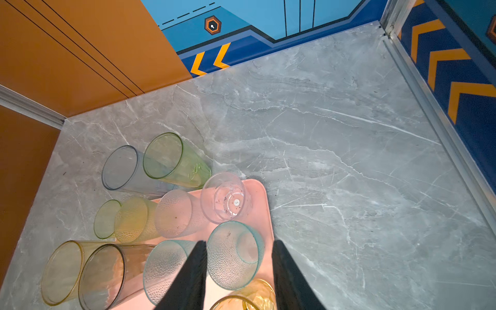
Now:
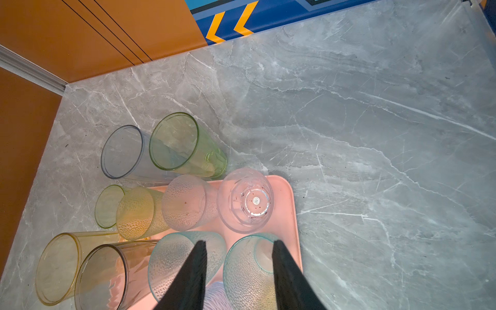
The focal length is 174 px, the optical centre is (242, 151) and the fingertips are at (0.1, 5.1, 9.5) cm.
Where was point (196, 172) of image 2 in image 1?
[182, 181]
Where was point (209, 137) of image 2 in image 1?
[195, 153]
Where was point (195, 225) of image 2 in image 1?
[184, 234]
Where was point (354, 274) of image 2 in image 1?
[319, 254]
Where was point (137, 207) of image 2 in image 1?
[132, 218]
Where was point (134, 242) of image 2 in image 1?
[132, 244]
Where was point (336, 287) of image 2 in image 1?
[306, 268]
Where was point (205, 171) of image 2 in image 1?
[191, 180]
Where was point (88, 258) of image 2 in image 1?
[90, 259]
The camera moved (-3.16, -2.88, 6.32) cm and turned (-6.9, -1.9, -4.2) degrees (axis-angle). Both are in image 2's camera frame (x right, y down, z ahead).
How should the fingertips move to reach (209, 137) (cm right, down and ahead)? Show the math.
Match in image 1: (195, 153)
Lens distortion: small, but non-square pixels can throw off triangulation
Estimated depth ≈ 28.0 cm
Right of the camera ≈ -5.3 cm
Down from the camera ≈ -2.1 cm
Offset = (right, down, depth) - fingertips = (-5.3, -2.1, 28.0) - (0.1, 5.1, 9.5) = (-5.4, -7.2, 18.5) cm
Between the fingers? no
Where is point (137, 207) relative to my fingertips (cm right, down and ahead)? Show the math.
Match in image 1: (132, 218)
Lens distortion: small, but non-square pixels can throw off triangulation
Estimated depth ≈ 28.1 cm
Right of the camera ≈ -17.0 cm
Down from the camera ≈ 8.5 cm
Offset = (right, down, depth) - fingertips = (-17.0, 8.5, 28.1) - (0.1, 5.1, 9.5) = (-17.1, 3.4, 18.6) cm
Between the fingers? no
